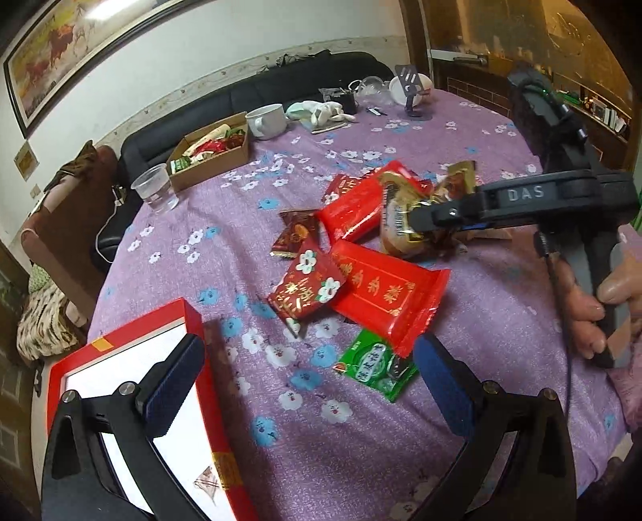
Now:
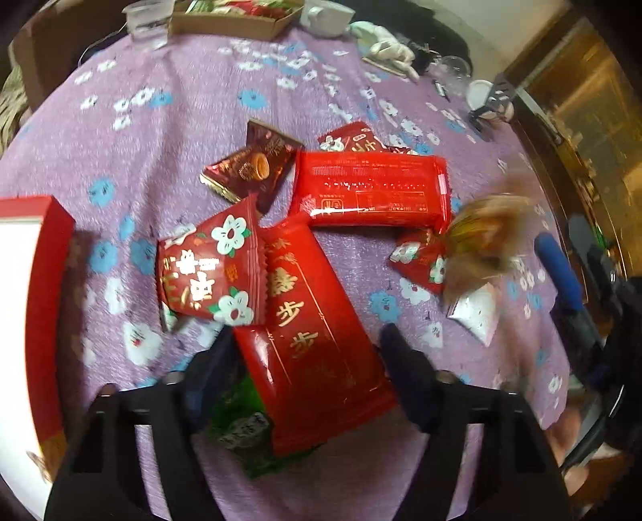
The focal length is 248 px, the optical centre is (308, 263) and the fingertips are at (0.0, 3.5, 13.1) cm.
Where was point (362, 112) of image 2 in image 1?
[335, 169]
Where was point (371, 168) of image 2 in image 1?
[360, 194]
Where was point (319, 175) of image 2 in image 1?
[335, 216]
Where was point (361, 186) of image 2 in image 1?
[360, 206]
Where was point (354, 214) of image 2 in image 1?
[365, 222]
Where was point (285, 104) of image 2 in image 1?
[289, 195]
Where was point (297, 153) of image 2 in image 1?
[316, 214]
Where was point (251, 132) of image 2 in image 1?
[285, 217]
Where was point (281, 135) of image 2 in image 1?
[301, 211]
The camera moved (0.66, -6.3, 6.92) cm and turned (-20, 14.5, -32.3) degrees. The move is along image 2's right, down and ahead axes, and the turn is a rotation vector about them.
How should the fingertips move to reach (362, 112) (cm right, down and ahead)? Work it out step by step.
Same point in image 1: (335, 169)
Lens distortion: too large to triangulate
Estimated depth ≈ 21.0 cm
Right of the camera ≈ 5.4 cm
Down from the camera ≈ -15.1 cm
Offset = (right, down, depth) − fingertips = (5.4, -15.1, 21.0) − (0.0, 3.5, 13.1) = (5.4, -18.6, 7.9) cm
Between the fingers? no
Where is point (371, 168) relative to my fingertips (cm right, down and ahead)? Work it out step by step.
Same point in image 1: (360, 194)
Lens distortion: too large to triangulate
Estimated depth ≈ 14.5 cm
Right of the camera ≈ 4.0 cm
Down from the camera ≈ -5.9 cm
Offset = (right, down, depth) − fingertips = (4.0, -5.9, 14.5) − (0.0, 3.5, 13.1) = (4.0, -9.4, 1.4) cm
Between the fingers? no
